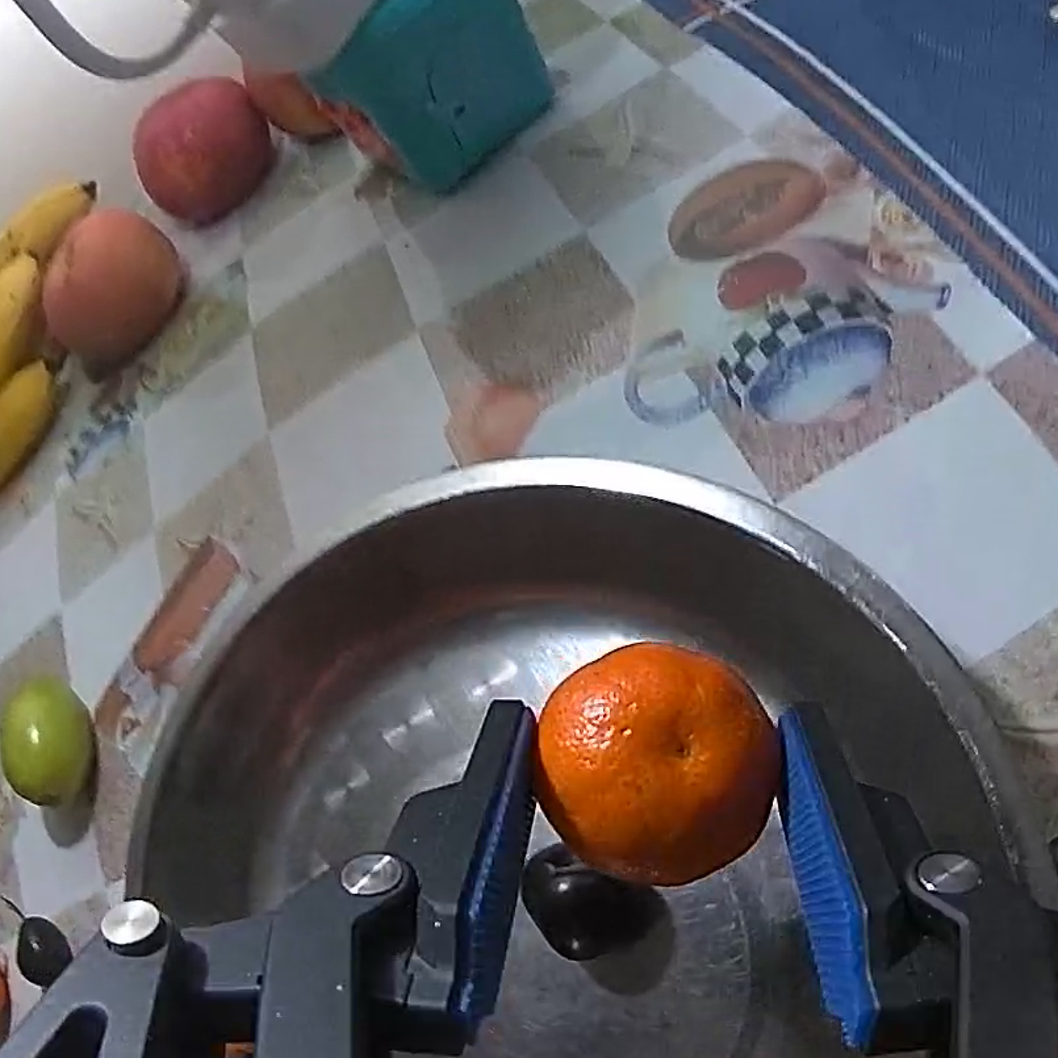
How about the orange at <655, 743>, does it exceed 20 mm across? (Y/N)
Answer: Y
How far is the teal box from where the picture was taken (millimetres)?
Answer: about 254 mm
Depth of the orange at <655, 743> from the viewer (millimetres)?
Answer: about 106 mm
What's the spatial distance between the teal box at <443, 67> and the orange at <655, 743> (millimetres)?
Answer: about 255 mm
